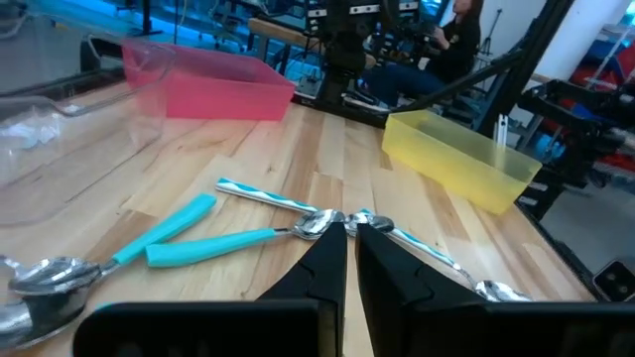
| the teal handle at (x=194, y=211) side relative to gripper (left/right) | Left. |
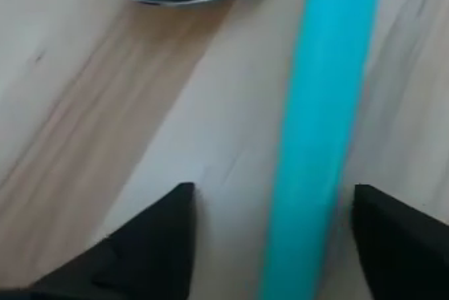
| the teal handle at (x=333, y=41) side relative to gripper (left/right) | Right. |
